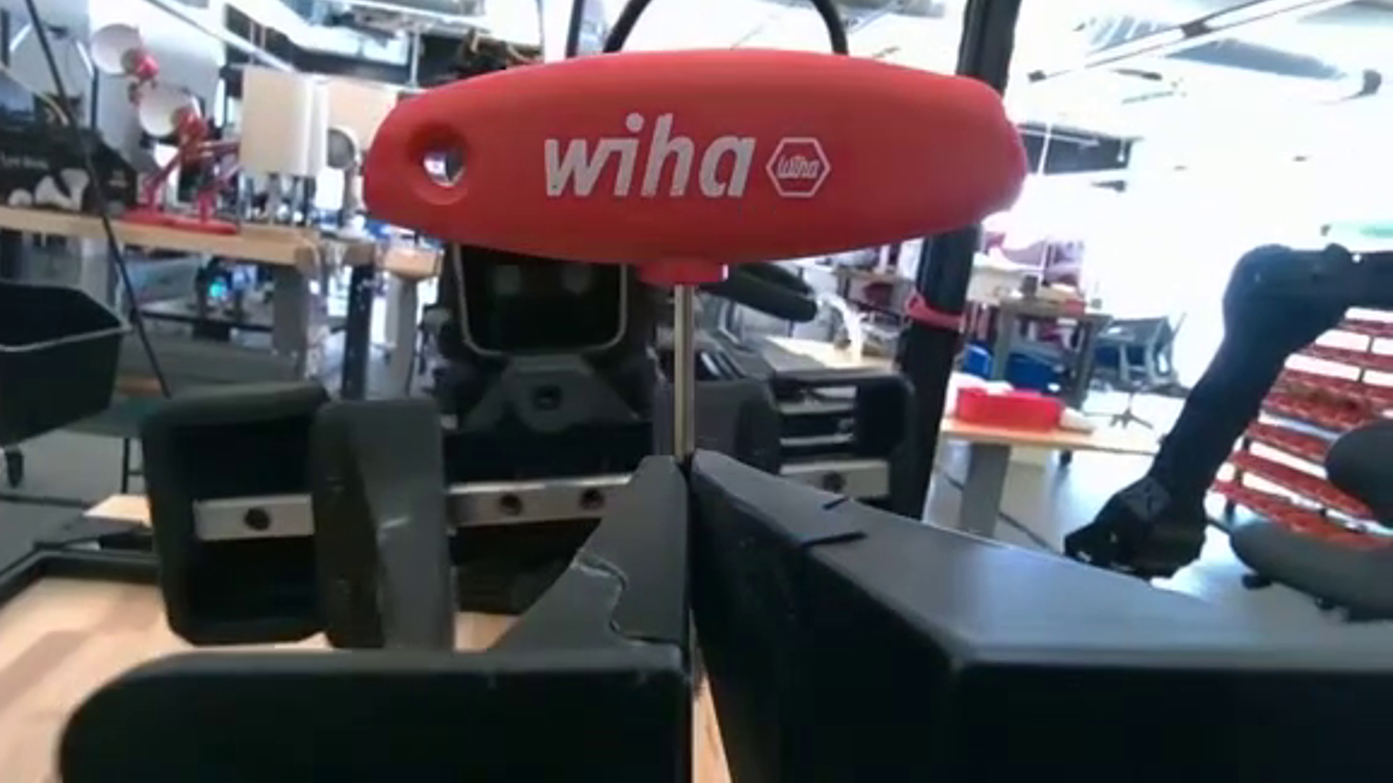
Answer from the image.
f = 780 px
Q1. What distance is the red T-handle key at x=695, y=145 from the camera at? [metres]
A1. Somewhere near 0.093m.

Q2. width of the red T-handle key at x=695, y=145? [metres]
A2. About 0.025m across.

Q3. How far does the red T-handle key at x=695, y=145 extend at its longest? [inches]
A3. I'd guess 3.2in.

